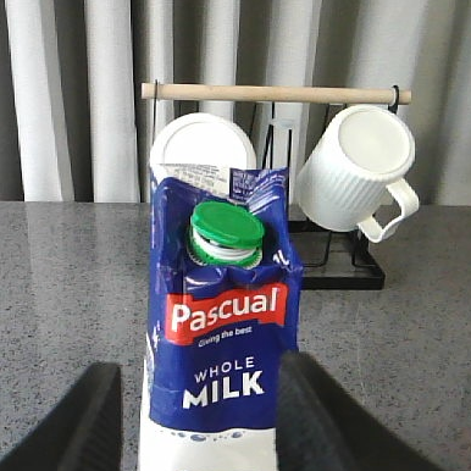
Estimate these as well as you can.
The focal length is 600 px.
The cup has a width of 98 millimetres.
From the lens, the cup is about 490 millimetres away.
